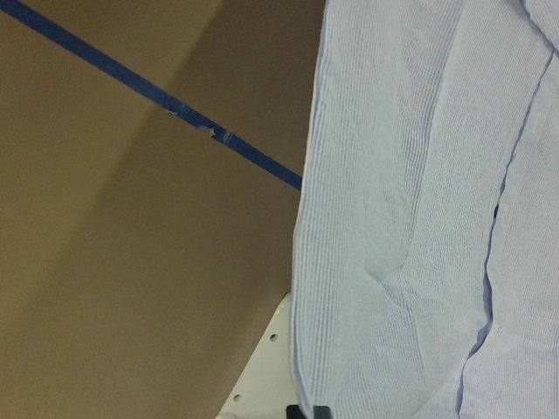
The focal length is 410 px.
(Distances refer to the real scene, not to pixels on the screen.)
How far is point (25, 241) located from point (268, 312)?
18.3 centimetres

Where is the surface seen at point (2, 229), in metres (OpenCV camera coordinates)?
(-0.173, 0.011, 0.252)

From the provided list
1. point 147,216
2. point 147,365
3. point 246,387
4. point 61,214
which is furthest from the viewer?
point 246,387

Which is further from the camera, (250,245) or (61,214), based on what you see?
(250,245)

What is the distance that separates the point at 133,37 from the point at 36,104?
7.2 cm

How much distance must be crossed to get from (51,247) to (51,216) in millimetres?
21

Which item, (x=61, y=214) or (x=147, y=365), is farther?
(x=147, y=365)

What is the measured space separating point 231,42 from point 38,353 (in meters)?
0.251

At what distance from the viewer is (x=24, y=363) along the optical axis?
27.4cm

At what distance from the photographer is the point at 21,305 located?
0.266m

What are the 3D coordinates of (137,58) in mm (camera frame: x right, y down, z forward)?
(-91, -99, 260)

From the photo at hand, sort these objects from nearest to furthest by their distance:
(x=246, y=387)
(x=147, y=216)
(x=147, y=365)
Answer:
(x=147, y=216) < (x=147, y=365) < (x=246, y=387)

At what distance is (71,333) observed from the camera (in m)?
0.282

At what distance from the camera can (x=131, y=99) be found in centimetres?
26.2

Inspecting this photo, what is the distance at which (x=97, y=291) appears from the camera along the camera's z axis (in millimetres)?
282

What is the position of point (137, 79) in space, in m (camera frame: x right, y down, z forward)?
(-0.092, -0.085, 0.262)

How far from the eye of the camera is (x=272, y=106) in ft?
0.976

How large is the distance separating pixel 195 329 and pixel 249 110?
17.2cm

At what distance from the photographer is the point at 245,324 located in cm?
33.2

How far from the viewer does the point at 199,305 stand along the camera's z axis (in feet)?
1.026

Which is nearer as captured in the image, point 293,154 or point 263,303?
point 293,154

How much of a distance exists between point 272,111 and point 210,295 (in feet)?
0.485

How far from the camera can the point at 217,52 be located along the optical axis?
277 mm
